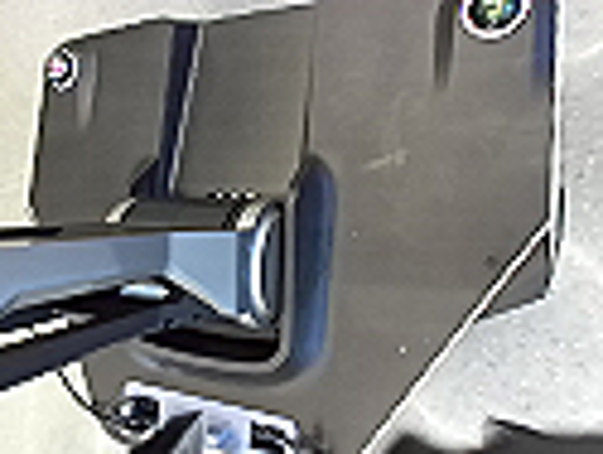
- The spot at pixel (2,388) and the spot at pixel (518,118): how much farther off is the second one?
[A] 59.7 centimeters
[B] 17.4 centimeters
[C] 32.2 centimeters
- [B]
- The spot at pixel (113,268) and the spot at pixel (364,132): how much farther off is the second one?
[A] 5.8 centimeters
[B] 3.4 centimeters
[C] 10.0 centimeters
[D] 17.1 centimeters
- [D]
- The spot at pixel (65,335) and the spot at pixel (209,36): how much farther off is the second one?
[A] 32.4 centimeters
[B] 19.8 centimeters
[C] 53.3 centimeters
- [A]
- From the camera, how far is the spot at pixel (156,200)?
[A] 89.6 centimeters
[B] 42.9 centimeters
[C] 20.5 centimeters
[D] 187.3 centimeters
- [B]
